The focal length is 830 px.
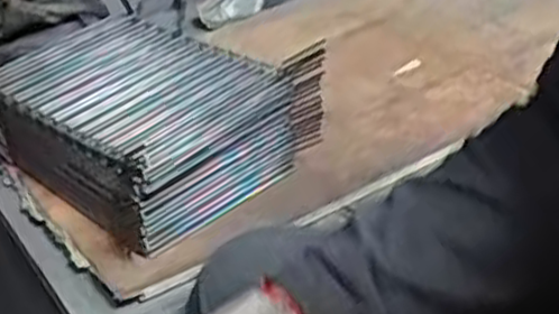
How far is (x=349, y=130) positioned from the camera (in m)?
0.853

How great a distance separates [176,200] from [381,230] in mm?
282

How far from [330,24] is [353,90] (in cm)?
19.7

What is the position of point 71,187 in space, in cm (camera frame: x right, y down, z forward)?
(-18.7, 2.7, 72.8)

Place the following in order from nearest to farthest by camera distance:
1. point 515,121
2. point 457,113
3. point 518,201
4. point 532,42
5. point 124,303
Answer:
1. point 518,201
2. point 515,121
3. point 124,303
4. point 457,113
5. point 532,42

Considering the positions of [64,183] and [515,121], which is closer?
[515,121]

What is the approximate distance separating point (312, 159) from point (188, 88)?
139 millimetres

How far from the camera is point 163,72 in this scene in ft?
2.626

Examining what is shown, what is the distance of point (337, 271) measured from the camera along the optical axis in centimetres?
44.4

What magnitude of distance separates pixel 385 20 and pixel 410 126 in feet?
0.843

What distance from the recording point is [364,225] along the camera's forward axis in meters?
0.468

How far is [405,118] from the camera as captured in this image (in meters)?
0.885

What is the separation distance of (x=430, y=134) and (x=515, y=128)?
1.197 feet

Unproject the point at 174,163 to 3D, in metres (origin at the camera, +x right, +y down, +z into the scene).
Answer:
(-0.089, 0.005, 0.700)

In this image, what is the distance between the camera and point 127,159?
0.699 metres

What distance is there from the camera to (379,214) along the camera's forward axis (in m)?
0.474

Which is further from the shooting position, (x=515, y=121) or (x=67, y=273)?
(x=67, y=273)

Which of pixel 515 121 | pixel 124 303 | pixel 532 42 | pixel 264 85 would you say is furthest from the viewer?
pixel 532 42

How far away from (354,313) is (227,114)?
346mm

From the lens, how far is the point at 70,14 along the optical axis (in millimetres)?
982

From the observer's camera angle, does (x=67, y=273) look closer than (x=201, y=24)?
Yes

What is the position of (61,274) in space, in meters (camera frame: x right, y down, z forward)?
(-0.191, 0.103, 0.705)

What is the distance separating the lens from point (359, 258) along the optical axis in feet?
1.463
